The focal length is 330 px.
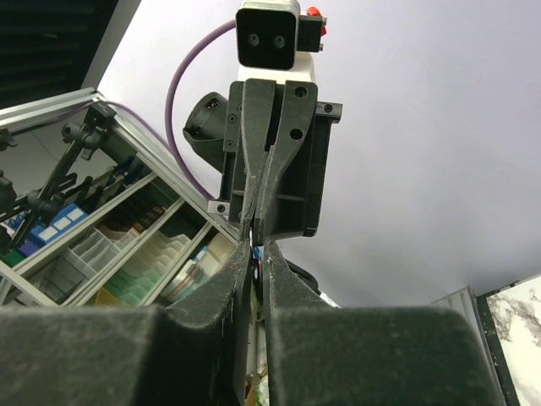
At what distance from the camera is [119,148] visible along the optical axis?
289.1 centimetres

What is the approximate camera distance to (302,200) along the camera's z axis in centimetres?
21.9

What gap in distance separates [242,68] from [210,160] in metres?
0.115

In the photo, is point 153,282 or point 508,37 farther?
point 153,282

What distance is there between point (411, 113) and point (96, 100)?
2.202ft

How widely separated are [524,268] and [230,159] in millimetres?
718

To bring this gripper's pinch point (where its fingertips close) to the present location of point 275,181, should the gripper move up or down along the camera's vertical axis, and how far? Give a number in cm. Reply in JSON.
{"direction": "up", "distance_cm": 3.2}

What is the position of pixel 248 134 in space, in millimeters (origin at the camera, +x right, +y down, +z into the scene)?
(-14, -42, 201)

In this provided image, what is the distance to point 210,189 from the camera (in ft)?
2.637

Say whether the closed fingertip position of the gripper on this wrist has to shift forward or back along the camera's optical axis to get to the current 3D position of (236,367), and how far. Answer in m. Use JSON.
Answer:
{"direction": "back", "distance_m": 0.071}

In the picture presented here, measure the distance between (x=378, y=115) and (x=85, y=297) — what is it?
1.877 m

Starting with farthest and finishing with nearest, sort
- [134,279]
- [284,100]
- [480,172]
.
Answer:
[134,279]
[480,172]
[284,100]

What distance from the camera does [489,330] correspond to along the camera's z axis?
2.068 ft

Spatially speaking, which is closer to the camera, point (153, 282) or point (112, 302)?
point (112, 302)

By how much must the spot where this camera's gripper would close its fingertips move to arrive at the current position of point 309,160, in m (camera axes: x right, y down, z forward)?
(0.031, -0.049, 0.073)

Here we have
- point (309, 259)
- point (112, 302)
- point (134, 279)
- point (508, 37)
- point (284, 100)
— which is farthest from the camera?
point (134, 279)

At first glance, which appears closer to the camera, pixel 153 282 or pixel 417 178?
pixel 417 178

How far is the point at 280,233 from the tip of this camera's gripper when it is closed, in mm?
48

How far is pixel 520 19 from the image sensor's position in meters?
0.488

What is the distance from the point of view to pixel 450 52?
53.2 centimetres

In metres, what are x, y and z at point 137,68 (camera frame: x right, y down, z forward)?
(-0.290, -0.293, 0.705)

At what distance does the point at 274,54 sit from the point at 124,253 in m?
2.213

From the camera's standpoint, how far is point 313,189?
22.9 centimetres

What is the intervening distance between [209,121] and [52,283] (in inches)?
84.01

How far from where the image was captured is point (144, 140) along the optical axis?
0.767 m

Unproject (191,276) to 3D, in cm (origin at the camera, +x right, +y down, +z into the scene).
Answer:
(-58.2, 51.0, 237.2)

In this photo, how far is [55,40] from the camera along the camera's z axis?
233.2 cm
